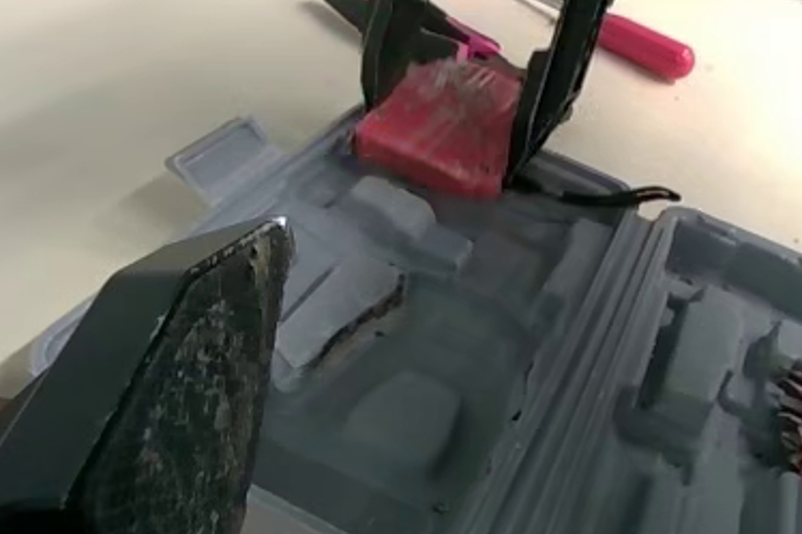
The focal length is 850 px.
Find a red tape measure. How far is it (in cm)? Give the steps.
Position in the image: (438, 121)
Edge pixels: (390, 93), (509, 142)
Size in pixels = sqrt((509 - 390)^2 + (142 - 93)^2) = 129 px
Physical size ≈ 4.9 cm
Distance from the camera = focal length * physical size / size in pixels = 850 * 4.9 / 129 = 32.3 cm
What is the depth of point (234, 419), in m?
0.082
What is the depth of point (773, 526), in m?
0.215
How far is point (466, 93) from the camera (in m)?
0.338
